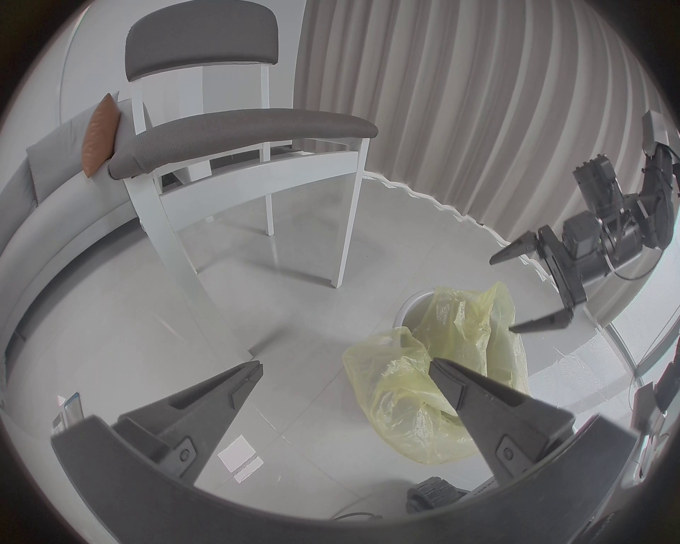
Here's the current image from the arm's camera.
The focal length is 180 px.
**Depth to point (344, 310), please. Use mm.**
I'd estimate 532 mm.

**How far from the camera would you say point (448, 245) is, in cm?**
Estimated at 87.9 cm.

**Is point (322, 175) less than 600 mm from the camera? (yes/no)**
yes

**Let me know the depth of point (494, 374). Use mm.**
The camera is 233 mm from point (494, 374).

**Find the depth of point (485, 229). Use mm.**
Somewhere near 1148 mm.

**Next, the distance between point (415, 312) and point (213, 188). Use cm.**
Somewhere around 32.4 cm.

